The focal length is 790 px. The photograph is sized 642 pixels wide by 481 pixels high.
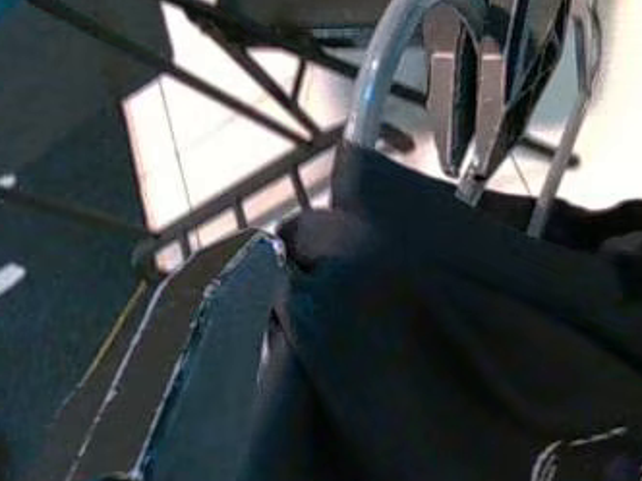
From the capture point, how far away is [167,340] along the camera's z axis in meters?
0.08

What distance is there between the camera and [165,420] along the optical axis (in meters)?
0.08

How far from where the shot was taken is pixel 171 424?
7.6 cm

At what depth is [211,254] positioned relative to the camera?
0.10 m

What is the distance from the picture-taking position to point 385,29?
0.588ft

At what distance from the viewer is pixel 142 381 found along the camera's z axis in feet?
0.26

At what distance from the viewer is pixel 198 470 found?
8.1 centimetres

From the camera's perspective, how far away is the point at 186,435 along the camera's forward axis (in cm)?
7.9
